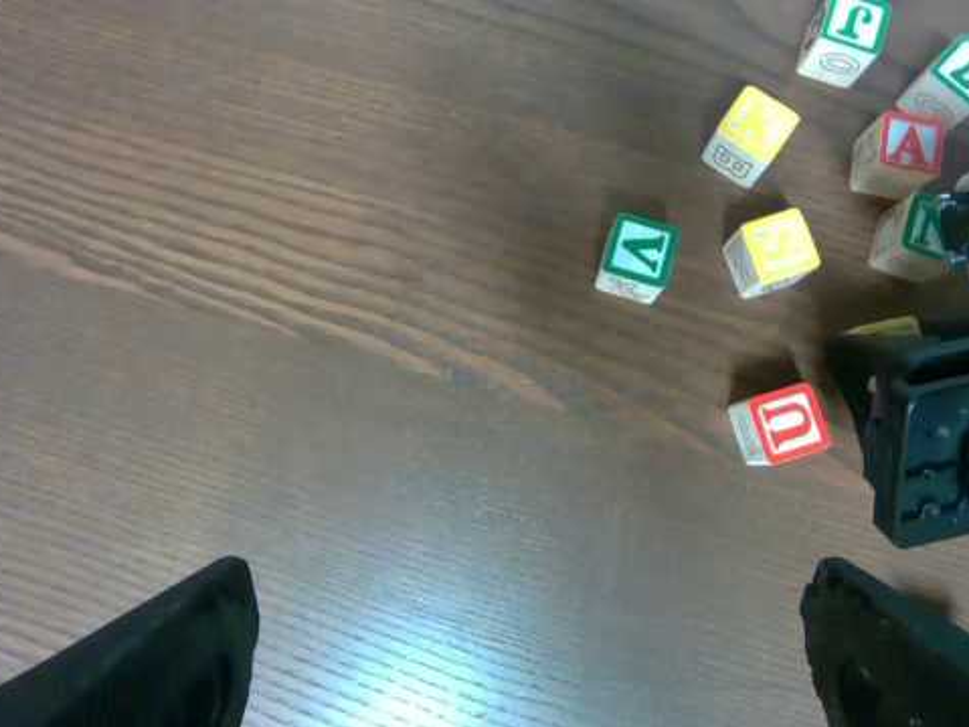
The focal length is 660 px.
In the tool frame, what's the up-or-down component of the offset to the yellow block at x=759, y=122 from the tool axis (cm)? 3.9cm up
What's the horizontal offset of the wooden cube at x=769, y=252 from the tool tip in this view (cm)? 11.2cm to the right
Teleop check — nudging the hand 17cm forward, would it still be short of the yellow block at x=759, y=122? Yes
